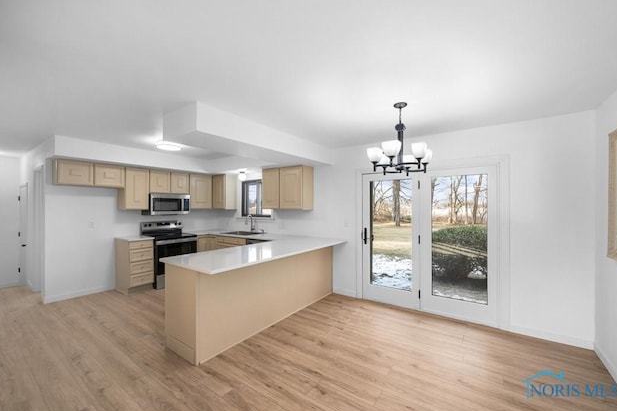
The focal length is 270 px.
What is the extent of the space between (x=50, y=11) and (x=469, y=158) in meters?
3.88

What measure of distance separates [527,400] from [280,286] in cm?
252

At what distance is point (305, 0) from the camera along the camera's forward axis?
1.27m

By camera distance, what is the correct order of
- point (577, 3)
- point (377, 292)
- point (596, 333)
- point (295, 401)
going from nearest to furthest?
point (577, 3) < point (295, 401) < point (596, 333) < point (377, 292)

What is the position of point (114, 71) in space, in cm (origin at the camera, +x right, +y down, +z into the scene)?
(-141, -97, 195)

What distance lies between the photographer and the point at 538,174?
2.91 metres

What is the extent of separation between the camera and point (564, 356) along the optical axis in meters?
2.56

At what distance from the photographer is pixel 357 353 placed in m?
2.63

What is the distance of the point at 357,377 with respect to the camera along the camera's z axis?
2.26 metres

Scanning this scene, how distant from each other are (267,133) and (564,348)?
3.93 meters

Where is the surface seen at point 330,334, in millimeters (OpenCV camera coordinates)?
(252, 1461, 3021)

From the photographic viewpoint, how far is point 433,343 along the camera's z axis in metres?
2.81

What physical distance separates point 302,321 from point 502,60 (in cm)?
323

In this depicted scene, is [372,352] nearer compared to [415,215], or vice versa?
[372,352]

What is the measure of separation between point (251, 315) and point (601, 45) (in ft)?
11.8

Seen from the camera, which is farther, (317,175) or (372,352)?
(317,175)

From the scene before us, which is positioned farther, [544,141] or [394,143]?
[544,141]

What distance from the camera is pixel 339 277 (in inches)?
175

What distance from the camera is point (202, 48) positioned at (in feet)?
5.46

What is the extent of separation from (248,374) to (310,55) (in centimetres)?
255

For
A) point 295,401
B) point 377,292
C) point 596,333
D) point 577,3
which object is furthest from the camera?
point 377,292

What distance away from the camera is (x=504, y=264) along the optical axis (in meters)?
3.11

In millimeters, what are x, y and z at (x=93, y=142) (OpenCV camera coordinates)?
(-3176, -931, 3987)
